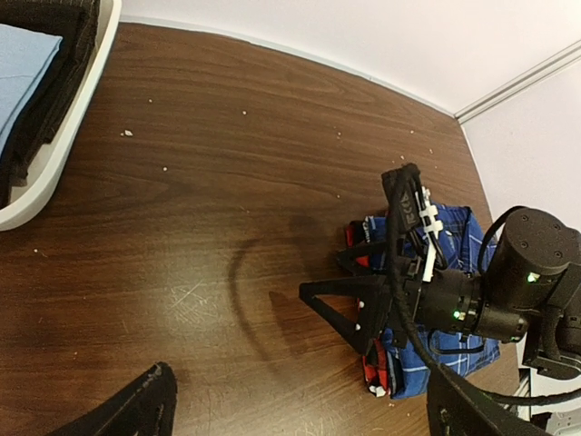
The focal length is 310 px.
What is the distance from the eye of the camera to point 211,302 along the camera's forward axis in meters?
0.26

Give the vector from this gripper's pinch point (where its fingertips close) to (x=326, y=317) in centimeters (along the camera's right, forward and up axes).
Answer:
(2.3, 16.0, -2.4)

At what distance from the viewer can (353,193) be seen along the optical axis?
1.302ft

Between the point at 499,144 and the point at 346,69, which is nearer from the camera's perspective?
the point at 346,69

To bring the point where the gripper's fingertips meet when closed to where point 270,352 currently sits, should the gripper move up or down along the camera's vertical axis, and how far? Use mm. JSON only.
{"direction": "down", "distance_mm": 68}

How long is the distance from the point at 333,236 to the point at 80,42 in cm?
35.5

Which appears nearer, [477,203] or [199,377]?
[199,377]

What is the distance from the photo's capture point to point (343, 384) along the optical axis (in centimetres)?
30.7

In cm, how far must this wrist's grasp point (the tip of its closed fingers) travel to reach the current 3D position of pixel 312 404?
23.1

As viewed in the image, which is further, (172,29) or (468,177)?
(468,177)

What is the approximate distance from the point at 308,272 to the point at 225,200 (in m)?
0.12

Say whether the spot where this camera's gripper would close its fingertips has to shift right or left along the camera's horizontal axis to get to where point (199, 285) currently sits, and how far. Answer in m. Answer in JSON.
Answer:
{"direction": "left", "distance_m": 0.090}

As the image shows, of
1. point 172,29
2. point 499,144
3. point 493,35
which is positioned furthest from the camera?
point 499,144

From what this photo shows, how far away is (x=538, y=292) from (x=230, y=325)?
0.26 m

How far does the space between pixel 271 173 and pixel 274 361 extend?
20.0 cm

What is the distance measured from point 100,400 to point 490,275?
1.067 ft

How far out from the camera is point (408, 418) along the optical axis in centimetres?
34.1

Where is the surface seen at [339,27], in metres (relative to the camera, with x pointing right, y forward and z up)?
(0.067, 0.417, 0.320)

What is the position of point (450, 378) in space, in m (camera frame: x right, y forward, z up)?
(0.047, 0.078, -0.046)

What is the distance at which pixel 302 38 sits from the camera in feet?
1.42

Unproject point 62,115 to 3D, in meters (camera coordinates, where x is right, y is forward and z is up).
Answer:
(-0.221, 0.215, 0.105)

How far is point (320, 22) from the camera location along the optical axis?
1.315ft

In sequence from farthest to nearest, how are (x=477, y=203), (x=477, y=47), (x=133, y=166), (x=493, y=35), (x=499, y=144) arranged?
(x=499, y=144) → (x=477, y=203) → (x=477, y=47) → (x=493, y=35) → (x=133, y=166)

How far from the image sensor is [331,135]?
1.336 feet

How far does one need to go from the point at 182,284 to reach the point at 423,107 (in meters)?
0.60

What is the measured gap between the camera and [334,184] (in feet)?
1.25

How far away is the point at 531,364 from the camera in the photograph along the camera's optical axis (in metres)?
0.18
